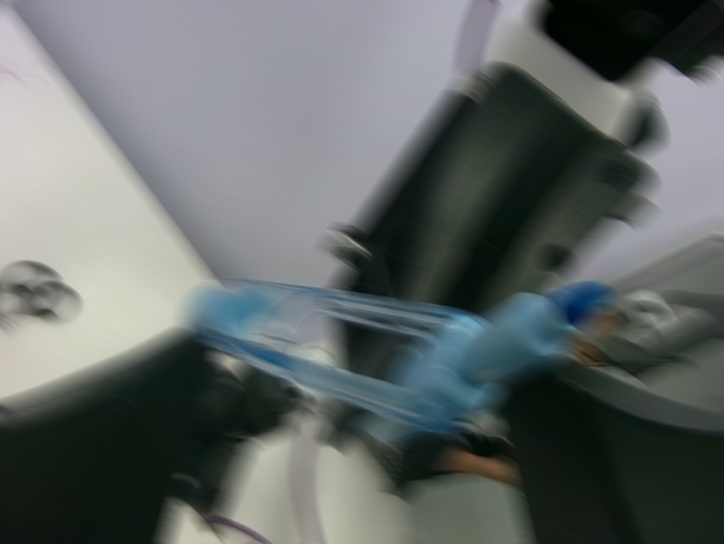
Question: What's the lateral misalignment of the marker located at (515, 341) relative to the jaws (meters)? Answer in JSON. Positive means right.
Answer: {"right_m": 0.032}

